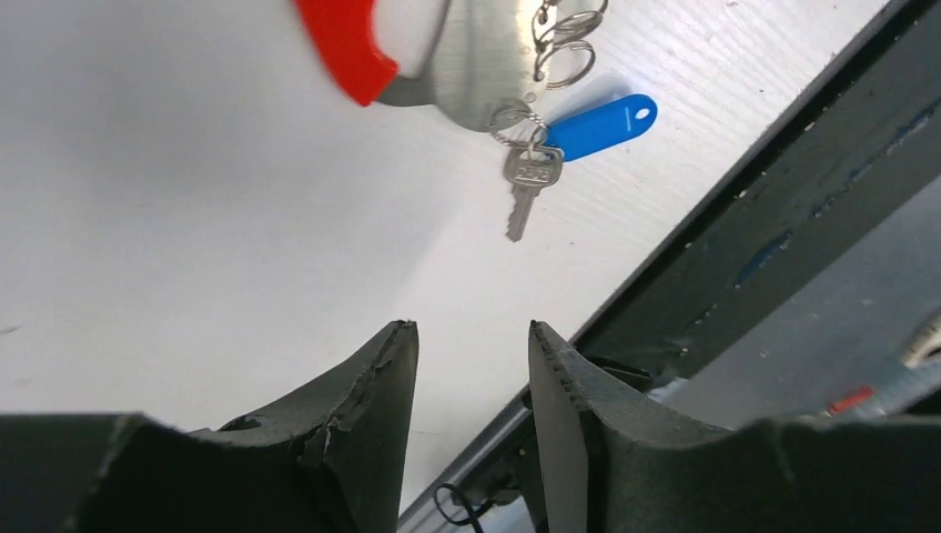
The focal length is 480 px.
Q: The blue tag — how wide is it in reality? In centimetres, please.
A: 1.8
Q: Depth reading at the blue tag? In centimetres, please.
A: 20.5
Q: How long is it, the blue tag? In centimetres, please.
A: 4.7
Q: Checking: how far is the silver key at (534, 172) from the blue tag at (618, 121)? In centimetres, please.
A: 4.2
